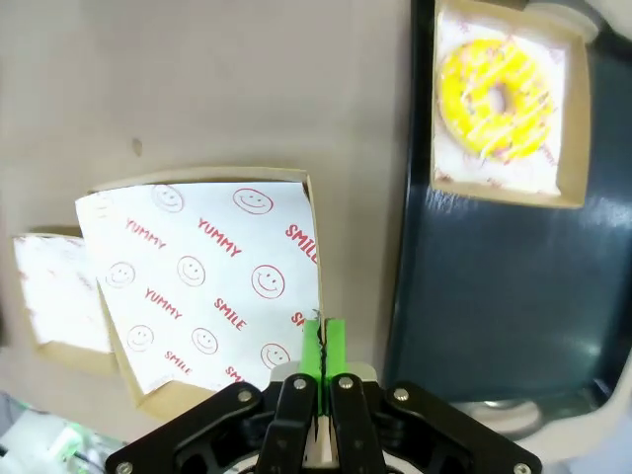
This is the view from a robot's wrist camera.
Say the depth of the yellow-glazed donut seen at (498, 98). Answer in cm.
It's 21.4 centimetres away.
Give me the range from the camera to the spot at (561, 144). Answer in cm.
The depth is 23.9 centimetres.
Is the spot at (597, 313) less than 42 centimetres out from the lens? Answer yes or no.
yes
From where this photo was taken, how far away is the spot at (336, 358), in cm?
Close to 11.8 centimetres.
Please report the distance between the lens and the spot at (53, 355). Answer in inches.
12.5 inches from the camera.
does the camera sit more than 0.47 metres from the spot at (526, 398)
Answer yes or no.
no
